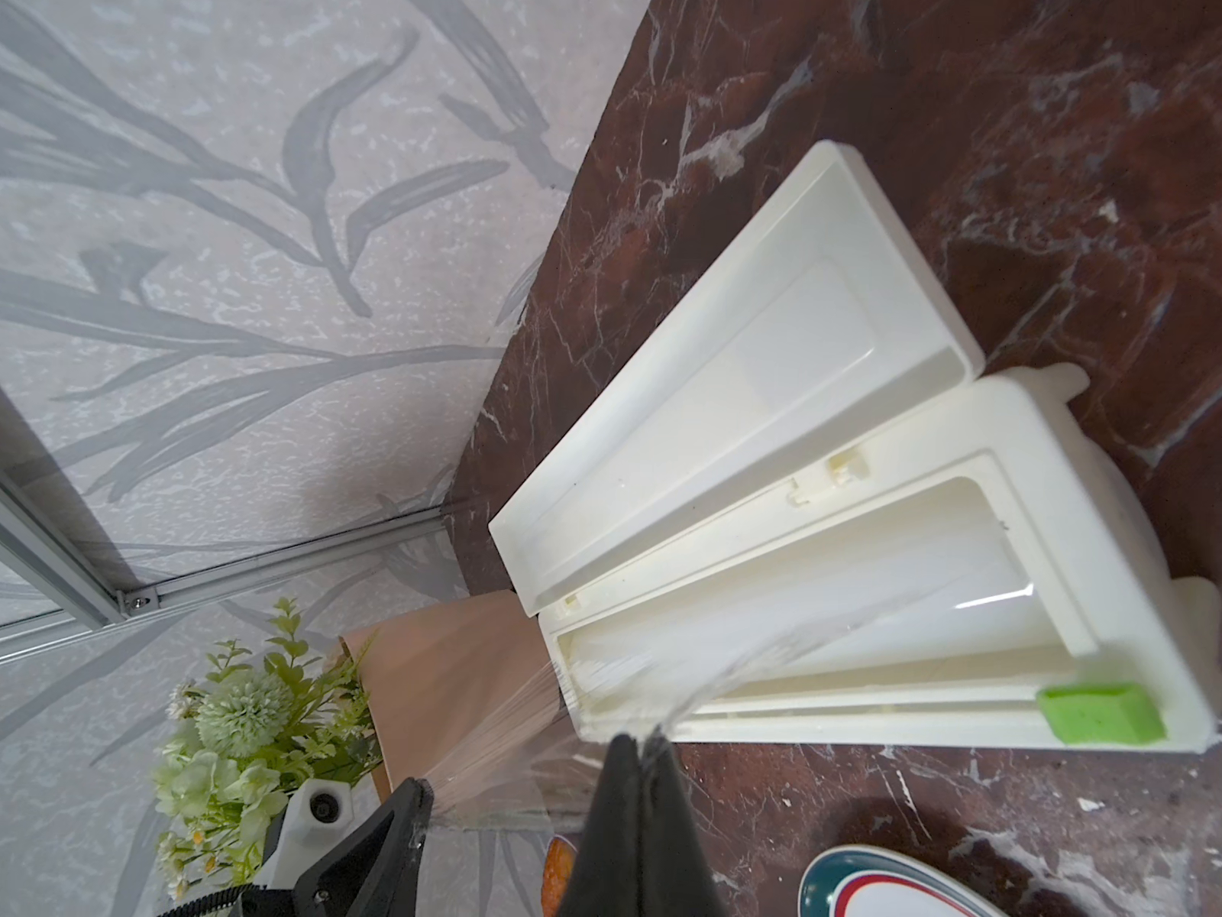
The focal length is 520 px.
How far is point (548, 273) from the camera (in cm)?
42.7
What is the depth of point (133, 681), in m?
0.61
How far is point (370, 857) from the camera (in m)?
0.28
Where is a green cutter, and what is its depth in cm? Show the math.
Location: (1100, 712)
Edges: (1101, 685), (1101, 745)
Span in pixels = 745 - 685 = 60 px
True span ≈ 1.5 cm
Depth = focal length × true span / span in pixels = 520 × 1.5 / 60 = 13.0 cm
